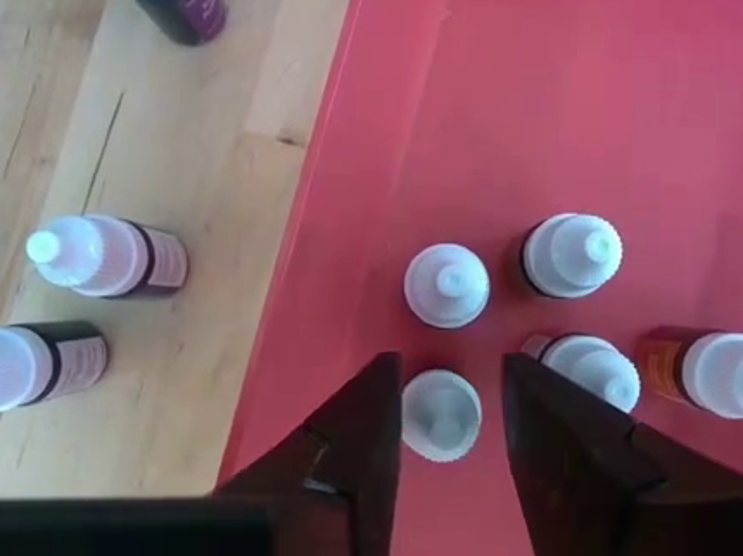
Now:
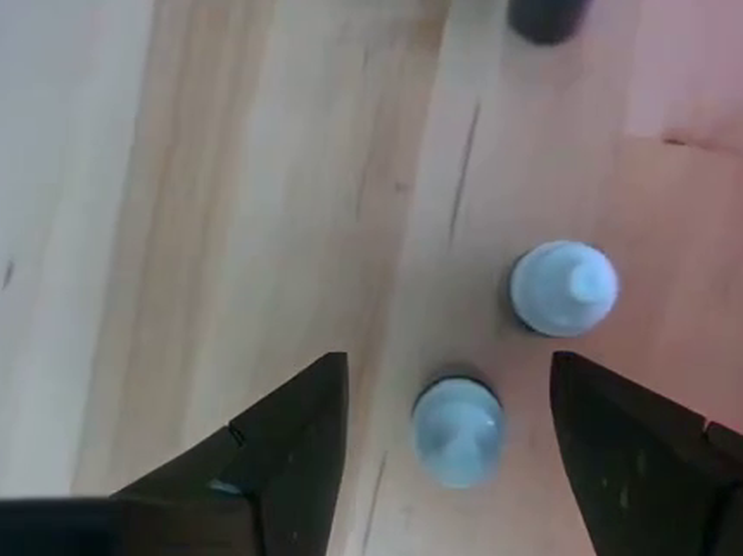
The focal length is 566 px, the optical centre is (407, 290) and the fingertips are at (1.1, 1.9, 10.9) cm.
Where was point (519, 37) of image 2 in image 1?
[164, 36]
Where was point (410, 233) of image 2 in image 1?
[50, 197]
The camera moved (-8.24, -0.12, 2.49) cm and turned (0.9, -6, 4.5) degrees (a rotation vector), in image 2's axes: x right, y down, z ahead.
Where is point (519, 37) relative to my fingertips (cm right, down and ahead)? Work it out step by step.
Match in image 1: (164, 36)
Lens distortion: small
Without the rotation = (164, 36) rotated by (-0.9, 6, -4.5) degrees = (215, 73)
Shift in x = 215 - 519 = -304 px
Pixels from centre = 215 - 407 = -192 px
Depth = (focal length · move right - pixels from centre · move ahead) / shift = (566 · (-8.24) - (-192) · 2.49) / (-304) = (-4663.84 - (-478.08)) / (-304) = -4185.76 / (-304) = 13.8 cm
Right of the camera = (x - centre x) · depth / focal length = (519 - 407) · 13.8 / 566 = 2.7 cm
Down from the camera = (y - centre y) · depth / focal length = (37 - 290) · 13.8 / 566 = -6.2 cm
Offset = (right, down, depth) - fingertips = (2.7, -6.2, 13.8) - (1.1, 1.9, 10.9) = (1.6, -8.1, 2.9) cm
Between the fingers? no
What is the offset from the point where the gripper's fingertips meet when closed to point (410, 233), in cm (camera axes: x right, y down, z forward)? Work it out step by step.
Match in image 1: (50, 197)
Lens distortion: small
Without the rotation = (50, 197) rotated by (-0.9, 6, -4.5) degrees = (123, 236)
Shift in x = 123 - 410 = -287 px
Pixels from centre = 123 - 407 = -284 px
Depth = (focal length · move right - pixels from centre · move ahead) / shift = (566 · (-8.24) - (-284) · 2.49) / (-287) = (-4663.84 - (-707.16)) / (-287) = -3956.68 / (-287) = 13.8 cm
Right of the camera = (x - centre x) · depth / focal length = (410 - 407) · 13.8 / 566 = 0.1 cm
Down from the camera = (y - centre y) · depth / focal length = (233 - 290) · 13.8 / 566 = -1.4 cm
Offset = (right, down, depth) - fingertips = (0.1, -1.4, 13.8) - (1.1, 1.9, 10.9) = (-1.0, -3.3, 2.9) cm
Between the fingers? no
